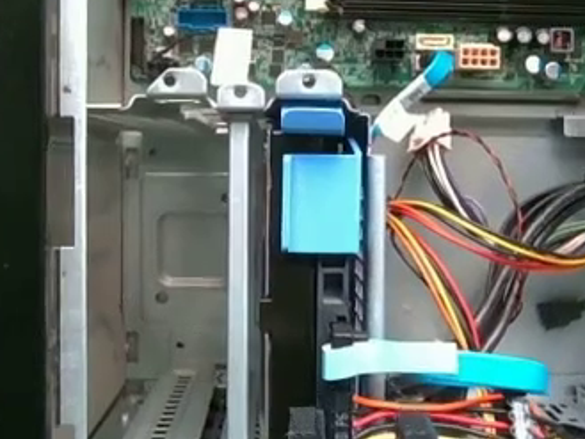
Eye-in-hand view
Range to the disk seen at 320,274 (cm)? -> 19.3 cm
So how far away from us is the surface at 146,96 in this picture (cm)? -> 18.7 cm
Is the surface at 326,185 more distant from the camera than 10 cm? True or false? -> true
